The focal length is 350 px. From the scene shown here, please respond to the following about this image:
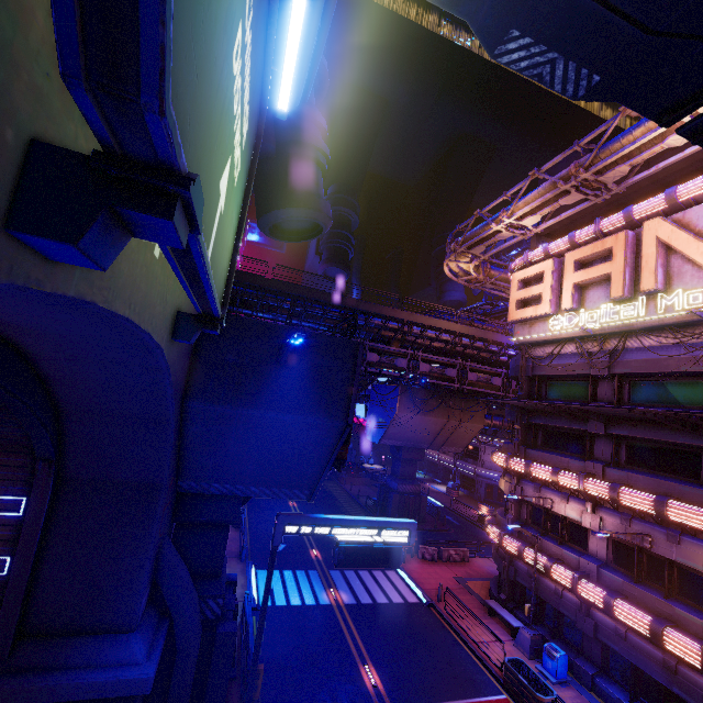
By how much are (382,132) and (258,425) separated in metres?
80.6

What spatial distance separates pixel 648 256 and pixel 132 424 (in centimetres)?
2078

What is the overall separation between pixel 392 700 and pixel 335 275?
2273 inches

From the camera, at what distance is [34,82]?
6.28 feet

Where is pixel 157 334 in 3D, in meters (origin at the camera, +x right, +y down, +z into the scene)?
(-3.09, -0.27, 5.60)

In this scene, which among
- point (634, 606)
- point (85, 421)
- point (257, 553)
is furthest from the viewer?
point (257, 553)

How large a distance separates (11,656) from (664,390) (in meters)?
24.5

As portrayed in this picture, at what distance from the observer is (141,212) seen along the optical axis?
211 centimetres

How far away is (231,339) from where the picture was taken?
1045cm

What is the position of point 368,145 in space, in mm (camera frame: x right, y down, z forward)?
(3388, -40979, 69938)

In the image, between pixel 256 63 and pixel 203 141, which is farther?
pixel 256 63

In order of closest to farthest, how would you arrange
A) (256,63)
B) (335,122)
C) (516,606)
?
(256,63) < (516,606) < (335,122)

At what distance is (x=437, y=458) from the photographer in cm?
6009

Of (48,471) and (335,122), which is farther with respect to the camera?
(335,122)

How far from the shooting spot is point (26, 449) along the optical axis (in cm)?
879

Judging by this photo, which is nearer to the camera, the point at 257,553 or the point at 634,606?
the point at 634,606

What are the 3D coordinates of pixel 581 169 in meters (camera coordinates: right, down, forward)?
(10.97, -8.66, 16.75)

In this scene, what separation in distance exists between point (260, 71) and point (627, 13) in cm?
614

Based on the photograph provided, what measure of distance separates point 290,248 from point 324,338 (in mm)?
66850

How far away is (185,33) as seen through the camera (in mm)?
2166

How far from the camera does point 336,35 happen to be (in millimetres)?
58625

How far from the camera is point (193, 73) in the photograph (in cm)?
251

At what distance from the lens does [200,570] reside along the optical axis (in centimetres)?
1321
